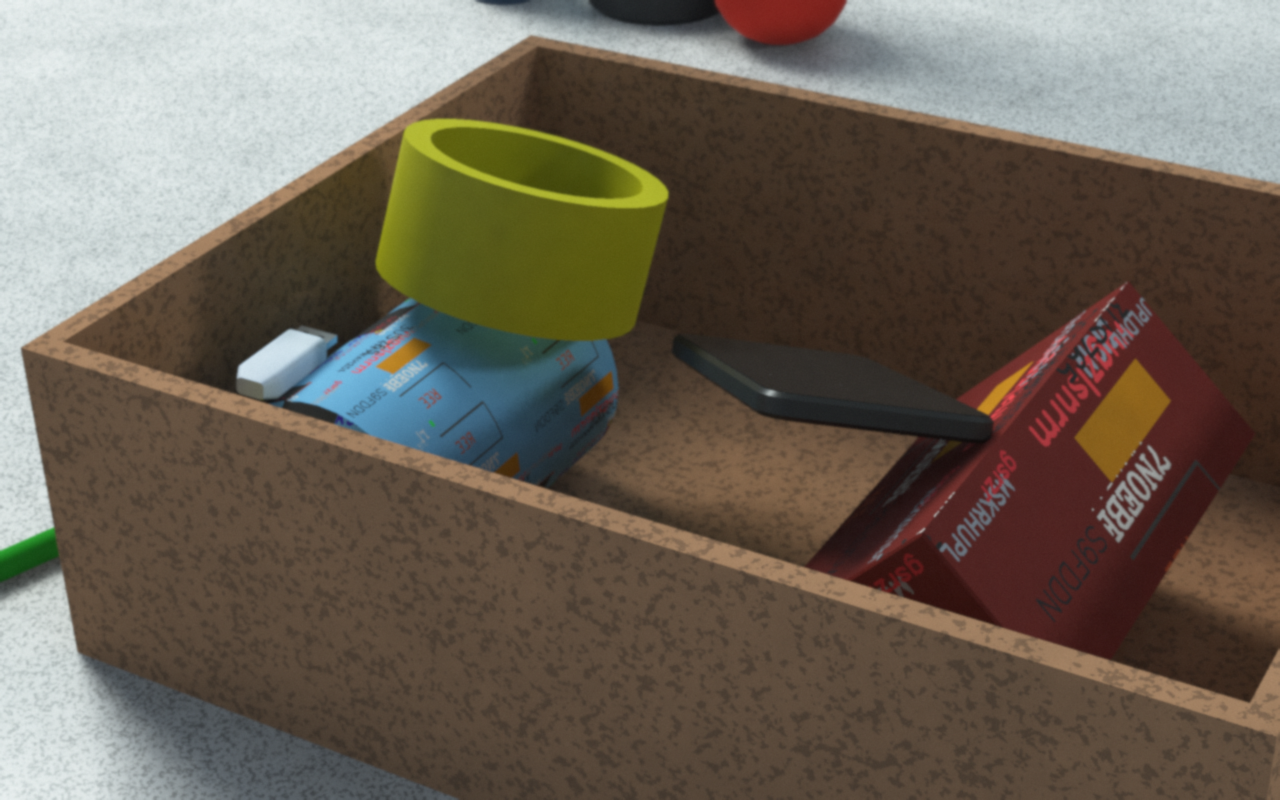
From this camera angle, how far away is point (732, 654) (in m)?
0.603

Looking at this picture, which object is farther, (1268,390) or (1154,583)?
(1268,390)

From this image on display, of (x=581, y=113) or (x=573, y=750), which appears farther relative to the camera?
(x=581, y=113)

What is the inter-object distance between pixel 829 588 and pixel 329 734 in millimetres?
207

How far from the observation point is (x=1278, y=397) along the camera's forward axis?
81.3 cm

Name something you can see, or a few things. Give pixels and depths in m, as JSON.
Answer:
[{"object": "phone", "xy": [829, 389], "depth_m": 0.670}]

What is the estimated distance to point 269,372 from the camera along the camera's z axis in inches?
28.95

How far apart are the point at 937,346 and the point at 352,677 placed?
0.982 feet

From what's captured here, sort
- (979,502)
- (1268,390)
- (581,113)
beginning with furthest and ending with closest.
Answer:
(581,113)
(1268,390)
(979,502)

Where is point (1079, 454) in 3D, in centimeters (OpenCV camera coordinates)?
(13.3, 1.7, 67.2)

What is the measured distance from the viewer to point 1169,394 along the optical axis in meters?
0.717

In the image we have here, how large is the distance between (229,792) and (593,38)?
0.643m

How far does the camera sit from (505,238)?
0.734 m

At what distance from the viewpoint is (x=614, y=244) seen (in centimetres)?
74.6

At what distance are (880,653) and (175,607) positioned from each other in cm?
25.8

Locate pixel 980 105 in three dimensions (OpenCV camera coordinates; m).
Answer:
(0.176, -0.153, 1.150)

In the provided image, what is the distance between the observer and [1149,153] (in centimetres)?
109.5

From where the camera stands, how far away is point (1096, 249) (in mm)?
823
